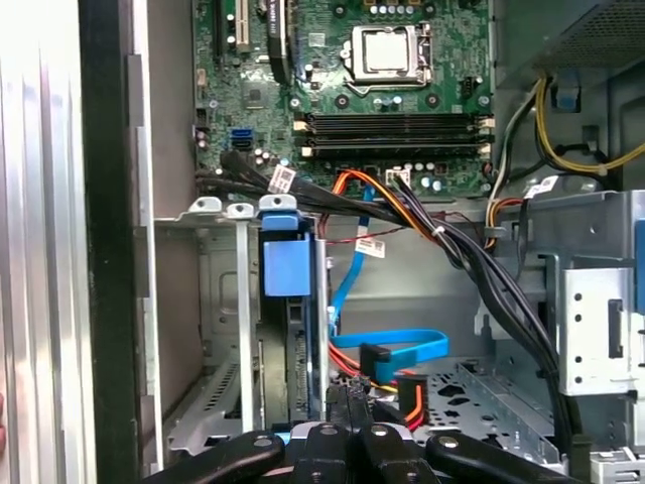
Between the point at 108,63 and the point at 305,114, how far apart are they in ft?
0.541

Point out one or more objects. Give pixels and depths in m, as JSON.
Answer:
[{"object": "disk", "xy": [279, 268], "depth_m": 0.190}, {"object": "motherboard", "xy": [384, 100], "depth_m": 0.321}]

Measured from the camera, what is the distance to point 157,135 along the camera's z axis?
0.824 feet

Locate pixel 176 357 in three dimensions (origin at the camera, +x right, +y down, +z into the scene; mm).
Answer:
(-95, 73, 263)

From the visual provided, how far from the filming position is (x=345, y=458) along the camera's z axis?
0.334 feet

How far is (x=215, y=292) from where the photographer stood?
0.342 meters

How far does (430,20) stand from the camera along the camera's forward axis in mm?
328

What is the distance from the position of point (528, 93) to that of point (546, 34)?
79 mm

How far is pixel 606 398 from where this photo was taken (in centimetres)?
20.7

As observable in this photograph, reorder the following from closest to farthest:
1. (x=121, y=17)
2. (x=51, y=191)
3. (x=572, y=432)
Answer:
(x=121, y=17) → (x=572, y=432) → (x=51, y=191)

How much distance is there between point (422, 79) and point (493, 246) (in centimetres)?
14.7

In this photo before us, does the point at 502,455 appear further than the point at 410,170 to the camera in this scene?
No

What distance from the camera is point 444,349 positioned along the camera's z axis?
18.6cm

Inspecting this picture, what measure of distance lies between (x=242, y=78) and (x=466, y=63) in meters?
0.185

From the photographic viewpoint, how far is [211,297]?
0.341 m

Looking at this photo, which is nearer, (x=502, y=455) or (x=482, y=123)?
(x=502, y=455)

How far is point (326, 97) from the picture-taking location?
0.326m

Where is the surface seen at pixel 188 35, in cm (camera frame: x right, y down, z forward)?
(-10.7, -17.1, 32.0)
